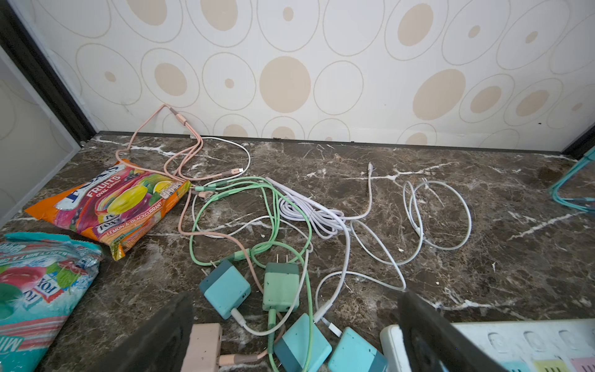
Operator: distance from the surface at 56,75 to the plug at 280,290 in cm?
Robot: 54.1 cm.
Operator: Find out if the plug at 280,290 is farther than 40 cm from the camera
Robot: No.
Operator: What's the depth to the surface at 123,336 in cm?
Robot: 22.0 cm.
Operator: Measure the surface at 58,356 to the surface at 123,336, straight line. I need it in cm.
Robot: 5.6 cm.
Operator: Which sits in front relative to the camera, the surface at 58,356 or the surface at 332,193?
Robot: The surface at 58,356.
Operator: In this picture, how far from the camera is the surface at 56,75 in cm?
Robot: 38.3 cm.
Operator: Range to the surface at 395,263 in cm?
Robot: 27.5 cm.
